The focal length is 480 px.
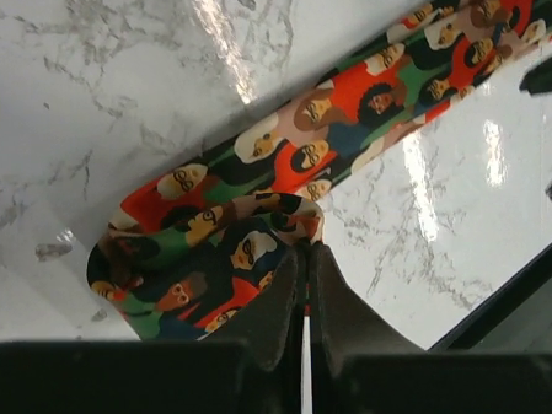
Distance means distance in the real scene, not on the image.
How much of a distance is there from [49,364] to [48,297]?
5.87 inches

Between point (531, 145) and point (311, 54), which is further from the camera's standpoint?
point (531, 145)

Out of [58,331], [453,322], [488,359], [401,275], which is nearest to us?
[488,359]

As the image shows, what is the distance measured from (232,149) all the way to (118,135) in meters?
0.037

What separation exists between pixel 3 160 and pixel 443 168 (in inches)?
7.55

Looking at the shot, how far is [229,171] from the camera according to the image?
0.559ft

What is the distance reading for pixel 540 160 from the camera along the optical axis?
284 millimetres

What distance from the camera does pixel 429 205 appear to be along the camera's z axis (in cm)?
25.0

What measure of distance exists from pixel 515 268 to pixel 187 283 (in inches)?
10.54

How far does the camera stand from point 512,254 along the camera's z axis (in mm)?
320

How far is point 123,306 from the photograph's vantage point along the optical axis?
15.7 cm

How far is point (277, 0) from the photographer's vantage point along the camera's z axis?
6.28 inches

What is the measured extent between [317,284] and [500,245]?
243mm

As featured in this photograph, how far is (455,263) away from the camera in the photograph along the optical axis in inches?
11.39

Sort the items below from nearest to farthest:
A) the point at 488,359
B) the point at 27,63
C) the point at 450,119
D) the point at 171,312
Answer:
the point at 488,359
the point at 27,63
the point at 171,312
the point at 450,119

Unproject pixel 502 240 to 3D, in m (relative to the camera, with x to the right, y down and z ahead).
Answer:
(0.148, 0.022, 0.306)

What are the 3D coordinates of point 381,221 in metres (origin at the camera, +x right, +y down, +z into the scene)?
(0.053, 0.007, 0.237)

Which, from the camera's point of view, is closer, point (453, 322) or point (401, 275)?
point (401, 275)

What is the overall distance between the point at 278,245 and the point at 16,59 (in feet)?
0.289

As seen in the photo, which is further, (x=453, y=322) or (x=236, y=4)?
(x=453, y=322)

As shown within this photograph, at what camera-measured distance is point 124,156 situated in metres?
0.160

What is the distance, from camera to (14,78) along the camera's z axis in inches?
5.31

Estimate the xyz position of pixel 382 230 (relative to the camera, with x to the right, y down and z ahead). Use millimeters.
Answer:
(54, 12, 241)
